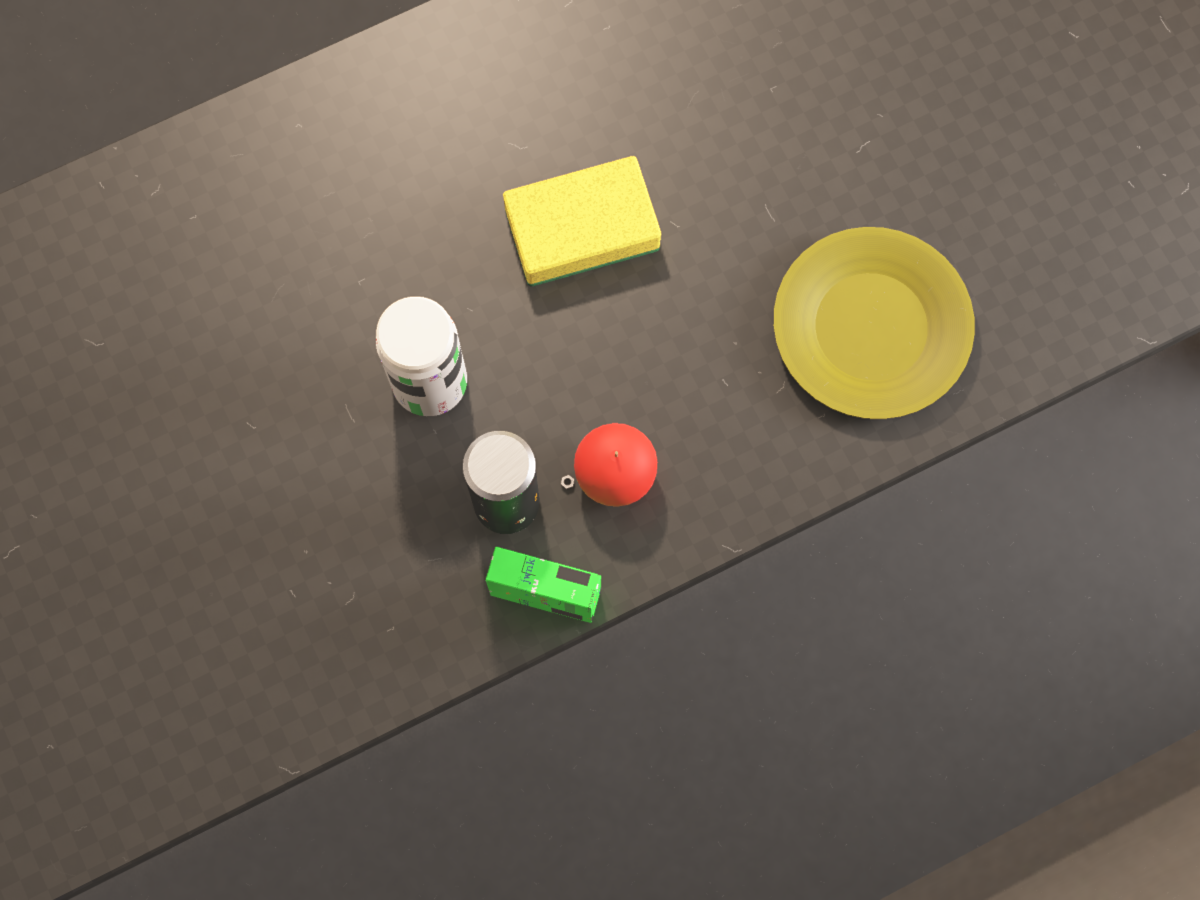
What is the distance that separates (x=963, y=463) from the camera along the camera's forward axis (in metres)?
2.39

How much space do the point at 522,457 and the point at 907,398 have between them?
340 millimetres

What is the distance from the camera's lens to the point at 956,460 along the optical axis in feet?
7.86

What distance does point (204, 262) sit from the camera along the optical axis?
1.46m

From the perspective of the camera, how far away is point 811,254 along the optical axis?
145.0 centimetres

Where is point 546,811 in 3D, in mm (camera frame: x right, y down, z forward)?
(-69, 470, 2277)

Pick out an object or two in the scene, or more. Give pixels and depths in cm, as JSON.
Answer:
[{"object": "jar", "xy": [421, 356], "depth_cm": 130.4}, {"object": "sponge", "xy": [582, 221], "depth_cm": 143.5}]

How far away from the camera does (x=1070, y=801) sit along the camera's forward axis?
7.357 ft

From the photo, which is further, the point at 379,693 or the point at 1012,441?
the point at 1012,441

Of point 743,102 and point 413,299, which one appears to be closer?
point 413,299

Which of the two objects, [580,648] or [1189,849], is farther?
[580,648]

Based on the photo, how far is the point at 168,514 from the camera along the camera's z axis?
1.41 meters

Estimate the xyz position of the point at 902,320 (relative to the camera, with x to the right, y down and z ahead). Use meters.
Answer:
(0.250, -0.107, 1.450)

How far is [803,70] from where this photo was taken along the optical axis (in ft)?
4.95

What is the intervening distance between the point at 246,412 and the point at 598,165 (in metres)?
0.35

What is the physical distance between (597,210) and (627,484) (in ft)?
0.78

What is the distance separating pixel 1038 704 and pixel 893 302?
103.3 centimetres

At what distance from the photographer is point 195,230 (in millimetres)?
1468
